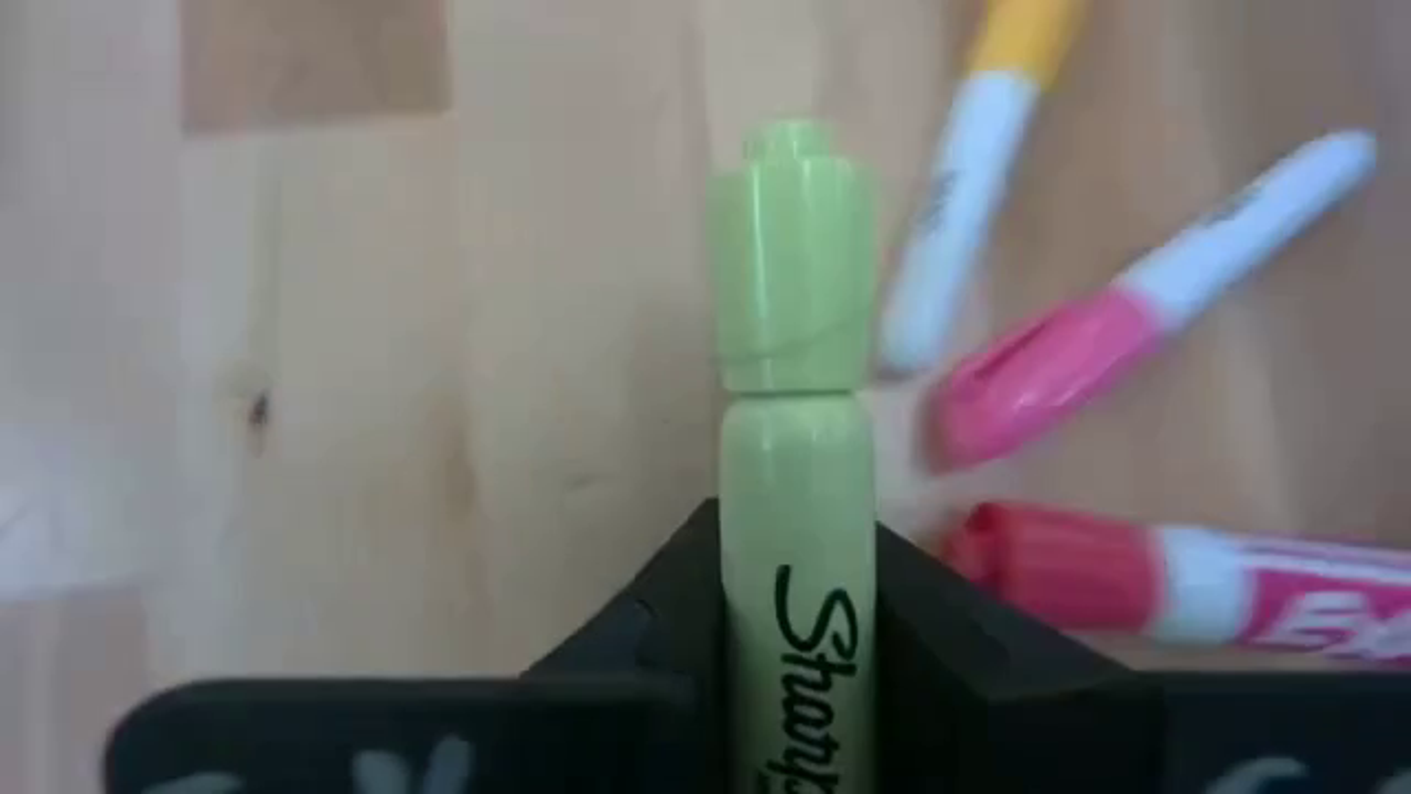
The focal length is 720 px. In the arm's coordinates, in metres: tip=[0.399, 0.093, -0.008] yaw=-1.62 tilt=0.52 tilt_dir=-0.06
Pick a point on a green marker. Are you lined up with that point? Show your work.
Green marker: at (788, 420)
Where the gripper would land: (779, 524)
Offset right in the picture ≈ -0.003 m
Offset up in the picture ≈ 0.011 m
Picture right, in the arm's axes = (cos(yaw), sin(yaw)) = (cos(-1.62), sin(-1.62)) = (-0.049, -0.999)
Picture up, in the arm's axes = (-sin(yaw), cos(yaw)) = (0.999, -0.049)
Move = offset right · picture right + offset up · picture up = -0.003 · (-0.049, -0.999) + 0.011 · (0.999, -0.049) = (0.011, 0.002) m
Target = tip + move = (0.399, 0.093) + (0.011, 0.002) = (0.410, 0.095) m
Distance to move = √(0.011² + 0.002²) = 0.011 m
Lined up (within 0.02 m)? 0.011 < 0.02, so yes
